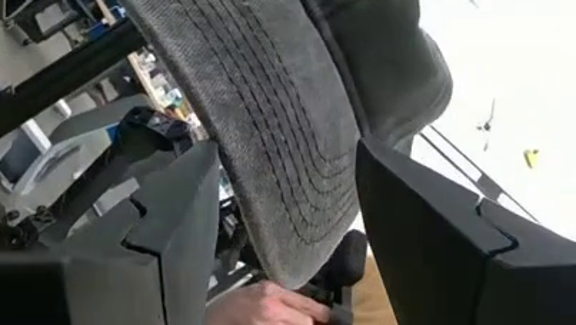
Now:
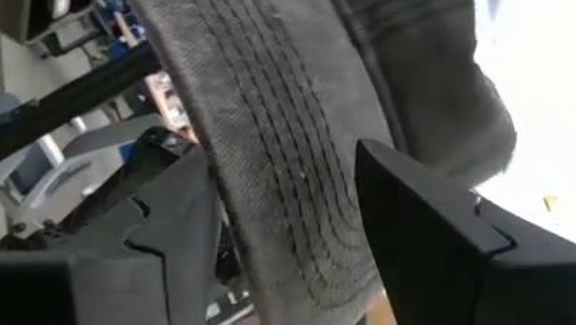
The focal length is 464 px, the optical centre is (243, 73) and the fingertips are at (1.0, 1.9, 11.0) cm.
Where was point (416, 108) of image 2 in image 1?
[366, 69]
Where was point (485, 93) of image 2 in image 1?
[425, 52]
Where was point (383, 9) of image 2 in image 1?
out of view
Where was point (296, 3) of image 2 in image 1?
out of view
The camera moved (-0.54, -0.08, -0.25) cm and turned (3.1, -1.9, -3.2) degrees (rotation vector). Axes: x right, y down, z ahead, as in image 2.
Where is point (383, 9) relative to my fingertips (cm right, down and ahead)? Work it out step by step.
Match in image 1: out of view, so can't triangulate
Depth ≈ 14.7 cm
Right of the camera = (x − centre x) × depth ÷ focal length = (383 − 243) × 14.7 ÷ 464 = 4.4 cm
Down from the camera = (y − centre y) × depth ÷ focal length = (9 − 73) × 14.7 ÷ 464 = -2.0 cm
Offset = (right, down, depth) − fingertips = (4.4, -2.0, 14.7) − (1.0, 1.9, 11.0) = (3.4, -3.9, 3.7) cm
Between the fingers? no
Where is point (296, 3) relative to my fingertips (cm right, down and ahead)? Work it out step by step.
Match in image 1: out of view, so can't triangulate
Depth ≈ 13.5 cm
Right of the camera = (x − centre x) × depth ÷ focal length = (296 − 243) × 13.5 ÷ 464 = 1.5 cm
Down from the camera = (y − centre y) × depth ÷ focal length = (3 − 73) × 13.5 ÷ 464 = -2.0 cm
Offset = (right, down, depth) − fingertips = (1.5, -2.0, 13.5) − (1.0, 1.9, 11.0) = (0.5, -3.9, 2.5) cm
Between the fingers? no
